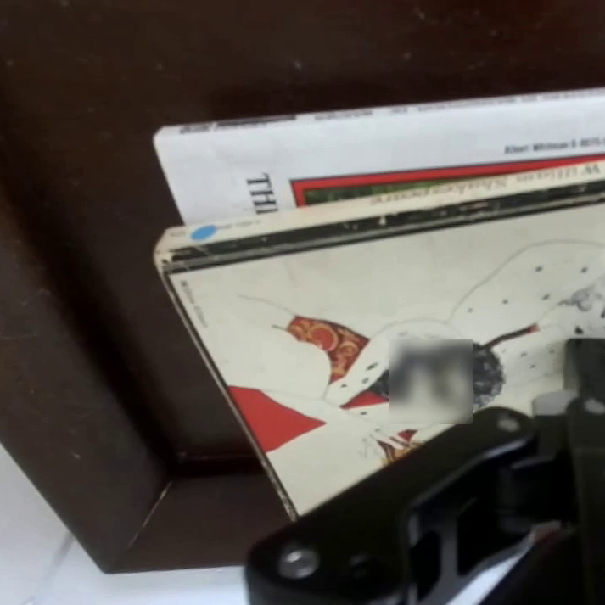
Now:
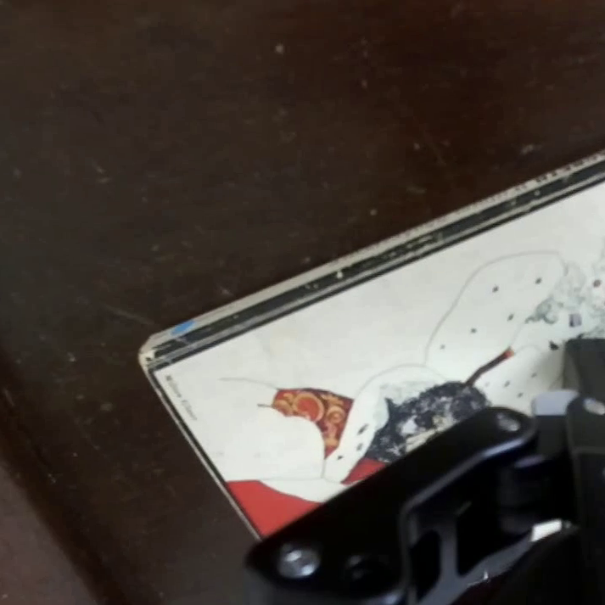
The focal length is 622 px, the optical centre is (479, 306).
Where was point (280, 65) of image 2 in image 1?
out of view
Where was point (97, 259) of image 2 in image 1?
out of view
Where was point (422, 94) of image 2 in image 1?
out of view
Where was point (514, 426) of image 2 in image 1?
on the gripper
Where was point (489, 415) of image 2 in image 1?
on the gripper
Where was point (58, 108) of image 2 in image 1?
out of view
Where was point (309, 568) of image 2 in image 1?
on the gripper
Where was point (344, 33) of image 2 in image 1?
out of view
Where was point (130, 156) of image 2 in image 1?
out of view
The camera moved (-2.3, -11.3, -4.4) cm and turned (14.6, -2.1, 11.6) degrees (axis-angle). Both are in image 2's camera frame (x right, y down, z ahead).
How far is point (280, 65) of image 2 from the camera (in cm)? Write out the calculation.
Match in image 1: out of view, so can't triangulate
Depth ~ 15.2 cm
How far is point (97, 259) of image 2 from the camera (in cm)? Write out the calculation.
Match in image 1: out of view, so can't triangulate
Depth ~ 16.5 cm
